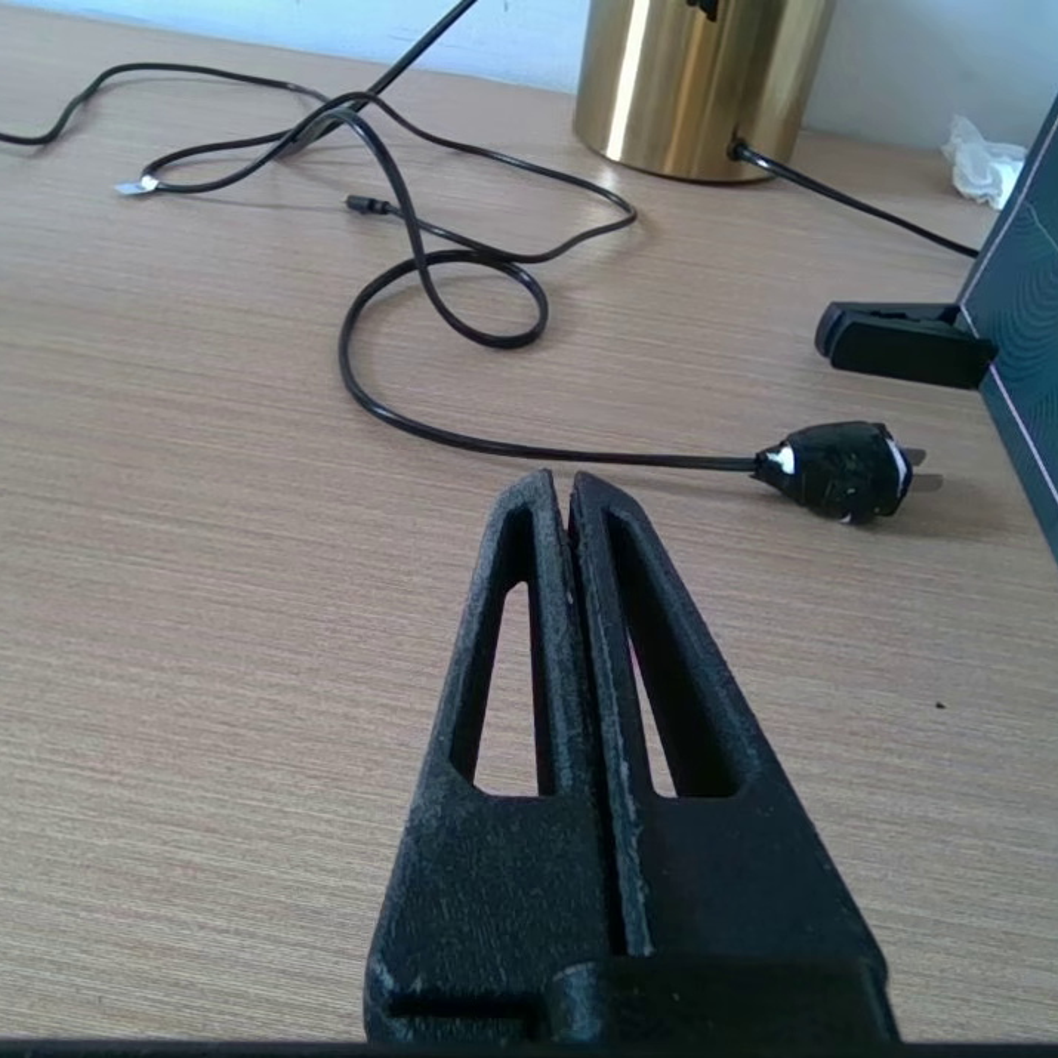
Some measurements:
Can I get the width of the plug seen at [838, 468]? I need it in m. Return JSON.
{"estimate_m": 0.032}
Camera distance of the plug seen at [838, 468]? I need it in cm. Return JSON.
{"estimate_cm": 30.7}
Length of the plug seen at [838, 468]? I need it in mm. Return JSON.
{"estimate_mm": 51}
